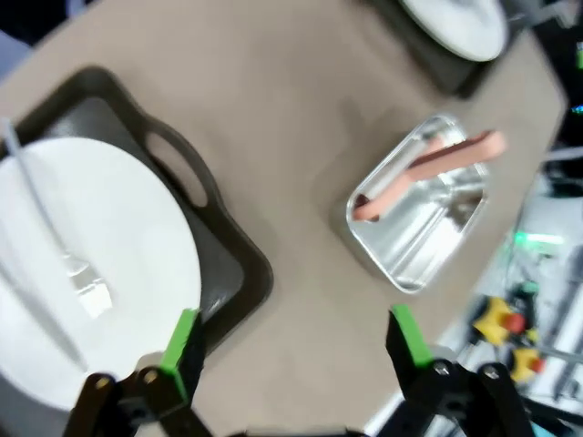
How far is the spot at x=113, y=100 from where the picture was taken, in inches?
10.5 inches, roughly.
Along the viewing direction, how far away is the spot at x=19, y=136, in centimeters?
22.5 centimeters from the camera.
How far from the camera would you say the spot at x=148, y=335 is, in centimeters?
Somewhere near 27.1 centimeters.
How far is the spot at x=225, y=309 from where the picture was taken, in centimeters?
The camera is 30.4 centimeters from the spot at x=225, y=309.
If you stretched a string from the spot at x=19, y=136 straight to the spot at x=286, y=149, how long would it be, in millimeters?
Looks like 270 millimeters.
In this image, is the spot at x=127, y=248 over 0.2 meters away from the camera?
Yes
